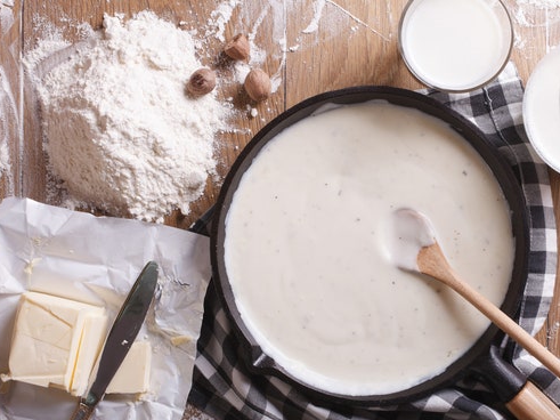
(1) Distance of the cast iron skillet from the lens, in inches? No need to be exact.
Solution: 36
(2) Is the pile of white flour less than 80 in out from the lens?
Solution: Yes.
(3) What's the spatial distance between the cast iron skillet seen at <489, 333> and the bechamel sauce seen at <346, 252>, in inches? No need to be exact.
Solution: 5
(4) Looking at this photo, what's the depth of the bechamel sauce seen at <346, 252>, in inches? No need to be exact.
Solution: 37
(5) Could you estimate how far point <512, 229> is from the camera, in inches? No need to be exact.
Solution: 37
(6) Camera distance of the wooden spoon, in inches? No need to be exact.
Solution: 36
